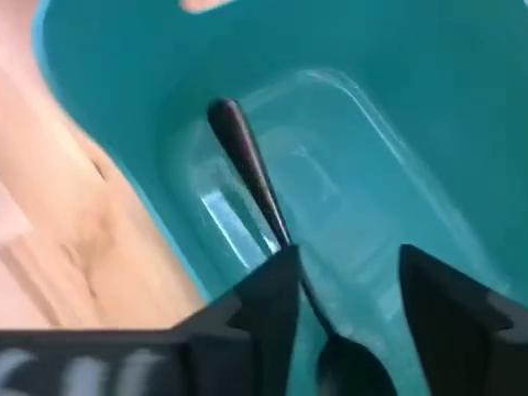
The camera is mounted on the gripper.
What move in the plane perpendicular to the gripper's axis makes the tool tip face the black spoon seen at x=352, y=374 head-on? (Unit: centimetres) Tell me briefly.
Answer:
Shift it 0.8 centimetres to the right and 9.6 centimetres down.
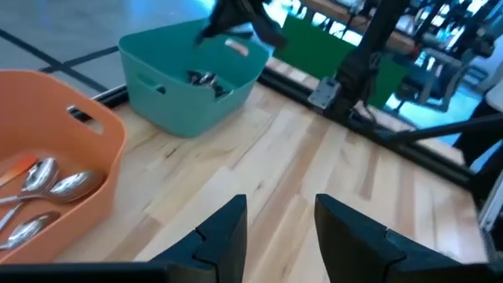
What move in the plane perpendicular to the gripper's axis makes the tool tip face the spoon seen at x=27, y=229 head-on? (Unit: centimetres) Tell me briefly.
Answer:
Shift it 25.9 centimetres to the left and 12.0 centimetres down.
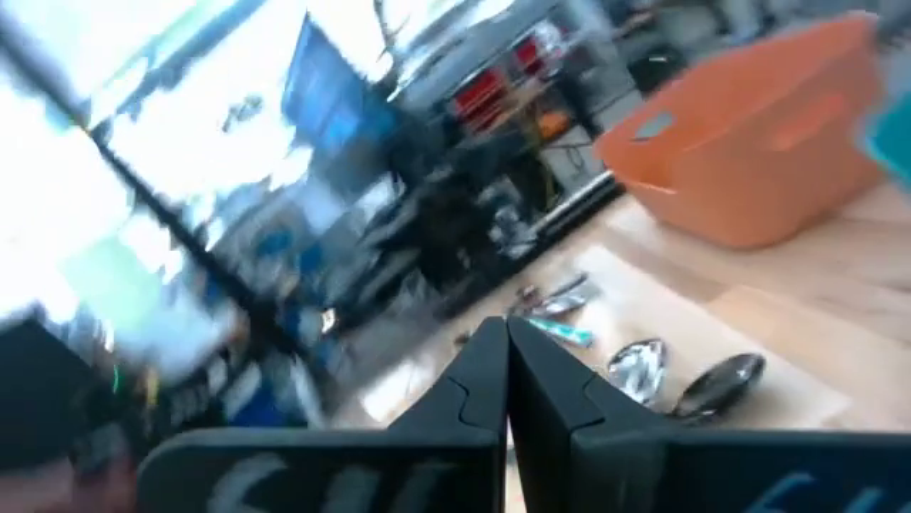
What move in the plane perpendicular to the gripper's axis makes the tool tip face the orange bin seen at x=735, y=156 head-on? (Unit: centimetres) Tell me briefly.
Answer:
Shift it 20.7 centimetres to the right and 0.5 centimetres up.
